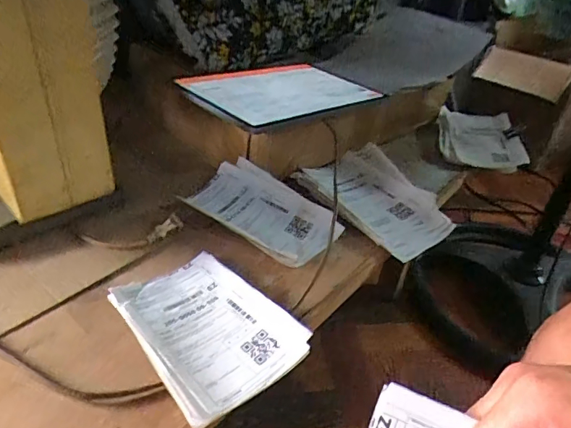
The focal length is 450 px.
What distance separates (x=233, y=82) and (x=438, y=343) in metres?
0.639

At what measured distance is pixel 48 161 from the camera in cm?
39.4

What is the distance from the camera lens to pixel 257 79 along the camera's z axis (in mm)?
570

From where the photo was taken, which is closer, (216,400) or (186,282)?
(216,400)

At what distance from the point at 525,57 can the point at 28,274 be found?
187.3 cm

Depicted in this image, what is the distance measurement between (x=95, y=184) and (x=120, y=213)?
0.062 m

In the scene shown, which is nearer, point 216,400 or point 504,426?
point 504,426

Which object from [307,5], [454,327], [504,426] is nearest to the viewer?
[504,426]

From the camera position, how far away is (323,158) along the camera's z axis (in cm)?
60.0

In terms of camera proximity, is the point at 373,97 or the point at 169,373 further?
the point at 373,97

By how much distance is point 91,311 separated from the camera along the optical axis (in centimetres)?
38.7

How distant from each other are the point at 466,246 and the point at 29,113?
960mm

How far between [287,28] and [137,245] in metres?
0.468

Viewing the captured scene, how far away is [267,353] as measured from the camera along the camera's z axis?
0.352 meters

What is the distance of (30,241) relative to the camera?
434 millimetres

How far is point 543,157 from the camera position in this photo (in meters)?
1.464

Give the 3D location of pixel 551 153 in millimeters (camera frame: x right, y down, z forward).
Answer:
(875, -199, 1464)

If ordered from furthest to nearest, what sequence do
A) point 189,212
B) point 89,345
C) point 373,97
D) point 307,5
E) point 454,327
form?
point 454,327
point 307,5
point 373,97
point 189,212
point 89,345

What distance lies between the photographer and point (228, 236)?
47.0cm

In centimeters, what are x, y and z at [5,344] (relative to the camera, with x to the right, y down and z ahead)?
(-21.7, 10.1, 34.7)

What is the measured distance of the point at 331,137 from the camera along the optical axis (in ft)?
1.846

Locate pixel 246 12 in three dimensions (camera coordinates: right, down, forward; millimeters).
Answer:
(-56, -292, 647)

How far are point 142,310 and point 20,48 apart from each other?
226 millimetres
